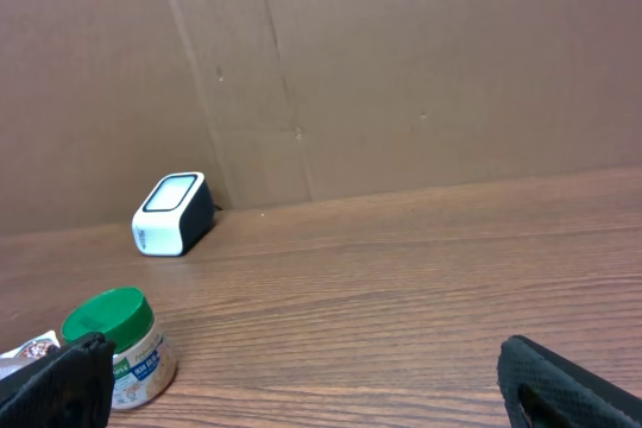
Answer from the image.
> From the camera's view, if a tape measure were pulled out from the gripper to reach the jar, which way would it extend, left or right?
left
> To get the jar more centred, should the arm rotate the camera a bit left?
yes
